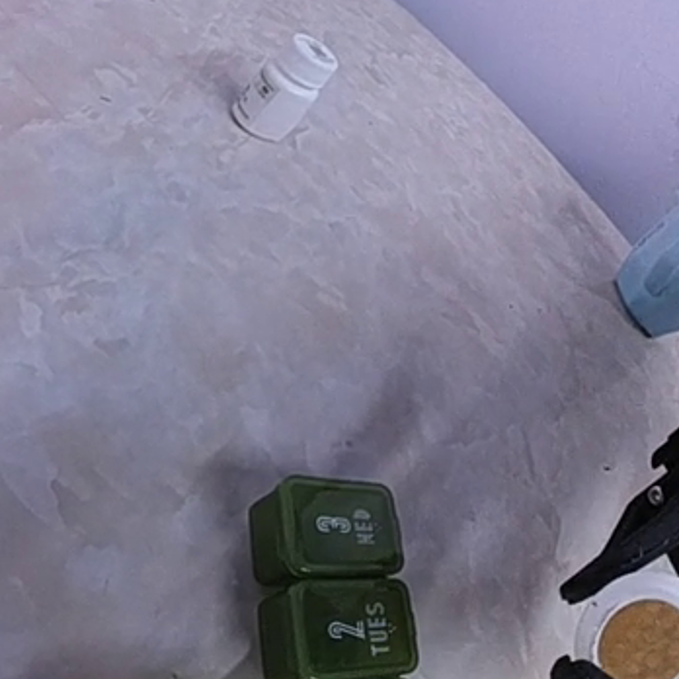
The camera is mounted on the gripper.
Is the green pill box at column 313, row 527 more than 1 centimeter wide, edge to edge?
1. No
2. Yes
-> 2.
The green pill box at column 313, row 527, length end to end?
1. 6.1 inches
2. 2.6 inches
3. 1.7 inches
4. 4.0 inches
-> 3.
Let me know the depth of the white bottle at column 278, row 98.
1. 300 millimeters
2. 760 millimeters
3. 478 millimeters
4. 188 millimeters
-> 1.
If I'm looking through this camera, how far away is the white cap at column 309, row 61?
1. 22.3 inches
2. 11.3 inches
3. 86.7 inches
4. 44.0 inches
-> 2.
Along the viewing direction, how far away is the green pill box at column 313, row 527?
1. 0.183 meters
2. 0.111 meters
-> 1.
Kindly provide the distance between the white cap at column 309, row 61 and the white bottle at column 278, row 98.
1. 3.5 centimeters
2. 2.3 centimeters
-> 2.
